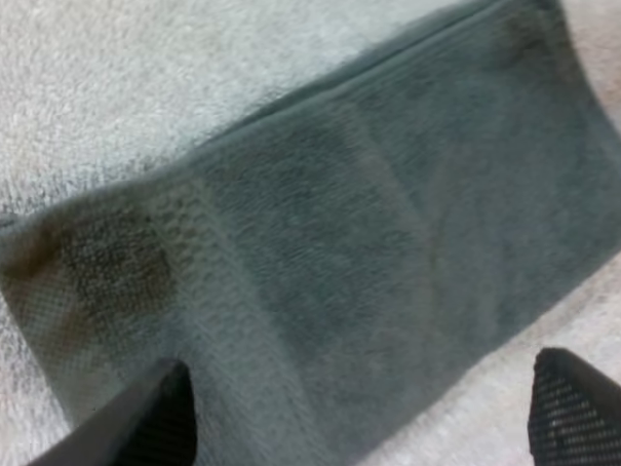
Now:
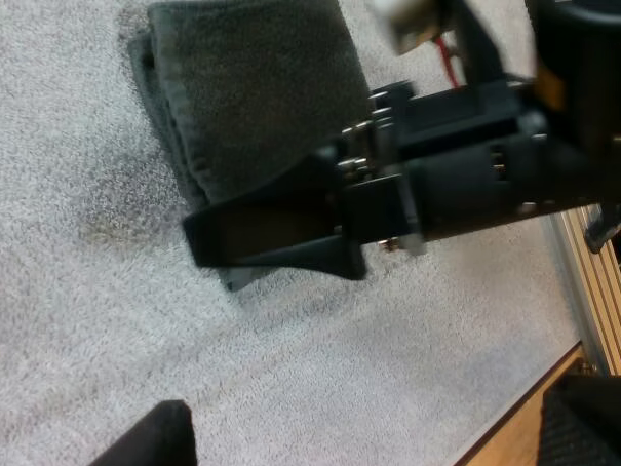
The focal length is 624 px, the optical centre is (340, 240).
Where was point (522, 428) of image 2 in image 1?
out of view
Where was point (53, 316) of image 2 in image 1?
out of view
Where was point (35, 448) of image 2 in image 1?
out of view
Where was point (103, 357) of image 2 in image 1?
out of view
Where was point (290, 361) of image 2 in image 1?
out of view
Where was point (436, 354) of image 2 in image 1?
out of view
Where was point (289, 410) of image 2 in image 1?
out of view
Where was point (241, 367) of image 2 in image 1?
out of view
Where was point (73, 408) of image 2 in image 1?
out of view
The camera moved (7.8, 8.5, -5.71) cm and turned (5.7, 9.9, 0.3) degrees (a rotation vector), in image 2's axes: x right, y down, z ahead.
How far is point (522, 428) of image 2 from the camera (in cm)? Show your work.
Match in image 1: out of view, so can't triangulate
Depth by eye ≈ 51.2 cm
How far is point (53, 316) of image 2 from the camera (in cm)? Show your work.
Match in image 1: out of view, so can't triangulate
Depth by eye ≈ 27.8 cm
